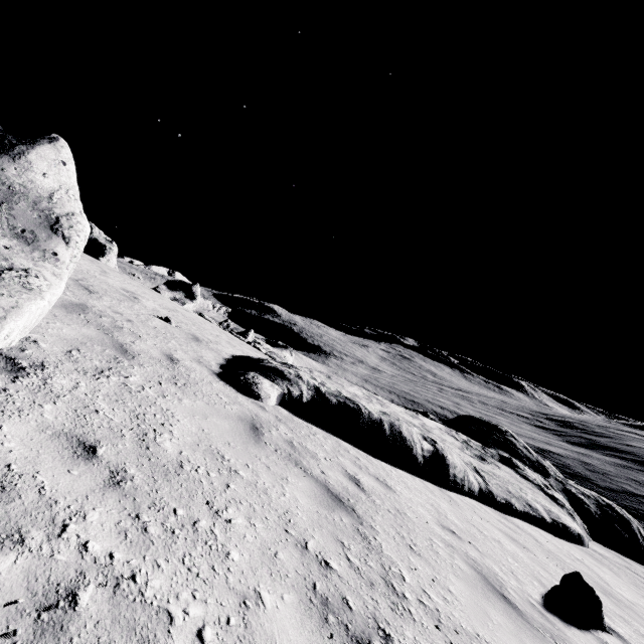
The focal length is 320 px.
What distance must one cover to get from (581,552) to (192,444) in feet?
43.2

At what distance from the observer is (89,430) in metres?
2.94

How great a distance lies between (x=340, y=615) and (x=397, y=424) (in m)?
6.87

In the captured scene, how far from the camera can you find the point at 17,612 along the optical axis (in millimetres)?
1474

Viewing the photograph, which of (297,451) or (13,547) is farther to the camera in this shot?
(297,451)

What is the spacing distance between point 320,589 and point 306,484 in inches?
67.7

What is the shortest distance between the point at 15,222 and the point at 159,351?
2.99 m

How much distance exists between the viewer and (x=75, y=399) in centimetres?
327

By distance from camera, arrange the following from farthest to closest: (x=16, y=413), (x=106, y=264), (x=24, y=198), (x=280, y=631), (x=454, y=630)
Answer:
(x=106, y=264)
(x=24, y=198)
(x=454, y=630)
(x=16, y=413)
(x=280, y=631)

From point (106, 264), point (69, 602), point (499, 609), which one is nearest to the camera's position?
point (69, 602)

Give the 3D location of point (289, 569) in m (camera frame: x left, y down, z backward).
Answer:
(0.27, 2.05, -2.68)

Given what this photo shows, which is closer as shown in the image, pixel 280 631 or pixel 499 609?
pixel 280 631

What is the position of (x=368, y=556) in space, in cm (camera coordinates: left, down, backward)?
(-51, 256, -351)

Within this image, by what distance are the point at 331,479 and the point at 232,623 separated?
3199 millimetres

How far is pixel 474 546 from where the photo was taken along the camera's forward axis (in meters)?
5.64

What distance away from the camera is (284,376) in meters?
8.42

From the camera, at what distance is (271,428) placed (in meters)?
5.77

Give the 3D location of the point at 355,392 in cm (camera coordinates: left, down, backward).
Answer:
(-173, 363, -1648)

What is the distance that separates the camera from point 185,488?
292cm

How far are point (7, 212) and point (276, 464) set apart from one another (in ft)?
16.3

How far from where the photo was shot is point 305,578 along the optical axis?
268 cm

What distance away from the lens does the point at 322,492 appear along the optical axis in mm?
4406
